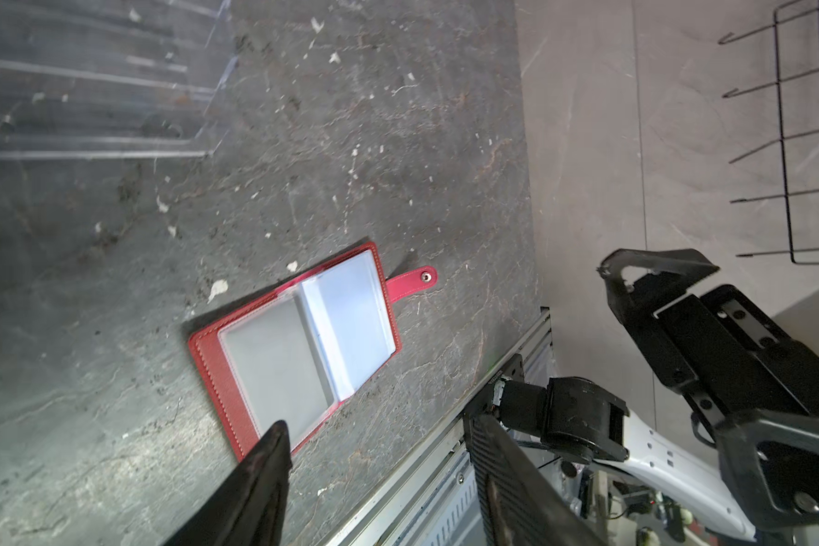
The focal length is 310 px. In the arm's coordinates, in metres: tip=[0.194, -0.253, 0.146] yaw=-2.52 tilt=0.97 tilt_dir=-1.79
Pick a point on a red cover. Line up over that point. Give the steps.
Red cover: at (206, 348)
Going straight down, the gripper lands at: (221, 376)
Gap right in the picture ~ -0.008 m
Gap up in the picture ~ 0.016 m
Picture right, in the arm's axes = (cos(yaw), sin(yaw)) = (cos(-2.52), sin(-2.52)) = (-0.813, -0.582)
Picture up, in the arm's axes = (-sin(yaw), cos(yaw)) = (0.582, -0.813)
Move = gap right * picture right + gap up * picture up = -0.008 * (-0.813, -0.582) + 0.016 * (0.582, -0.813) = (0.016, -0.008) m
Goal = tip + move = (0.194, -0.253) + (0.016, -0.008) = (0.210, -0.261) m
Length of the move = sqrt(0.016**2 + (-0.008)**2) = 0.018 m
Already lined up (within 0.02 m)? 0.018 < 0.02, so yes
